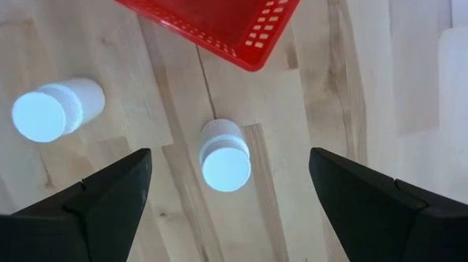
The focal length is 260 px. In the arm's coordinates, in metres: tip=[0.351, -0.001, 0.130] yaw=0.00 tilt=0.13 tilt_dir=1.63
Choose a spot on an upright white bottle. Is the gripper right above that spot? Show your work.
Upright white bottle: pixel (225, 156)
Where the gripper would land: (225, 103)
Offset right in the picture ≈ -0.002 m
Offset up in the picture ≈ -0.026 m
Picture right, in the arm's axes = (cos(yaw), sin(yaw)) = (cos(0.00), sin(0.00)) = (1.000, 0.000)
Picture up, in the arm's axes = (-sin(yaw), cos(yaw)) = (0.000, 1.000)
Move = offset right * picture right + offset up * picture up = -0.002 * (1.000, 0.000) + (-0.026) * (0.000, 1.000) = (-0.002, -0.026) m
Target = tip + move = (0.351, -0.001) + (-0.002, -0.026) = (0.349, -0.027) m
Length of the move = sqrt((-0.002)^2 + (-0.026)^2) = 0.026 m
Lined up (within 0.02 m)? 0.026 >= 0.02, so no
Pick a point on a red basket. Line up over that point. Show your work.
Red basket: pixel (221, 17)
Where the gripper would land: (225, 103)
Offset right in the picture ≈ -0.004 m
Offset up in the picture ≈ 0.078 m
Picture right, in the arm's axes = (cos(yaw), sin(yaw)) = (cos(0.00), sin(0.00)) = (1.000, 0.000)
Picture up, in the arm's axes = (-sin(yaw), cos(yaw)) = (0.000, 1.000)
Move = offset right * picture right + offset up * picture up = -0.004 * (1.000, 0.000) + 0.078 * (0.000, 1.000) = (-0.004, 0.078) m
Target = tip + move = (0.351, -0.001) + (-0.004, 0.078) = (0.347, 0.077) m
Length of the move = sqrt((-0.004)^2 + 0.078^2) = 0.078 m
Lined up to begin with (within 0.02 m)? 0.078 >= 0.02, so no
